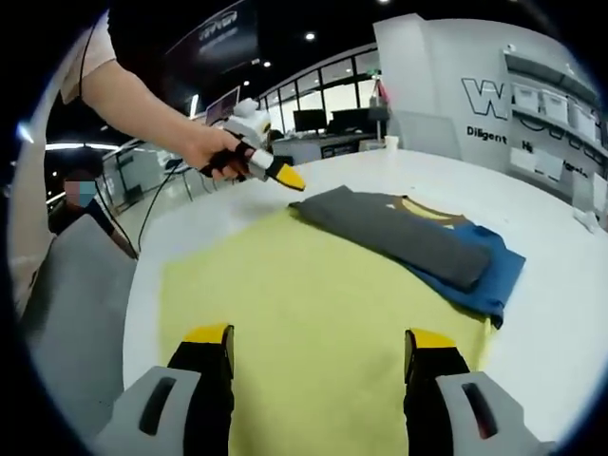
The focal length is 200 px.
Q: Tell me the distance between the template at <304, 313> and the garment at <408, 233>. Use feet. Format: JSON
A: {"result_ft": 0.6}
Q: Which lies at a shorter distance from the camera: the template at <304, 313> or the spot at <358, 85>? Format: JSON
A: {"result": "template at <304, 313>"}
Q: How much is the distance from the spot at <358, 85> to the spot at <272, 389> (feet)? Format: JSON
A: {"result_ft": 13.8}
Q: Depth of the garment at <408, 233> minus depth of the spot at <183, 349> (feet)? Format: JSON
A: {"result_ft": 0.6}
